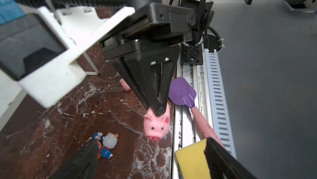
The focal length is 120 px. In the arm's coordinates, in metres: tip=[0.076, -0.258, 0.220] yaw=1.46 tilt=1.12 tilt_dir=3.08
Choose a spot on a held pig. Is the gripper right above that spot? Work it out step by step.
Held pig: at (156, 126)
Going straight down, the gripper lands at: (161, 164)
Error right in the picture ≈ 0.002 m
Error up in the picture ≈ 0.023 m
Picture right, in the arm's axes = (cos(yaw), sin(yaw)) = (cos(1.46), sin(1.46)) = (0.111, 0.994)
Picture up, in the arm's axes = (-sin(yaw), cos(yaw)) = (-0.994, 0.111)
Move = error right × picture right + error up × picture up = 0.002 × (0.111, 0.994) + 0.023 × (-0.994, 0.111) = (-0.023, 0.005) m
Target = tip + move = (0.076, -0.258) + (-0.023, 0.005) = (0.053, -0.253) m
Length of the move = √((-0.023)² + 0.005²) = 0.024 m
Lined up (within 0.02 m)? 0.024 ≥ 0.02, so no
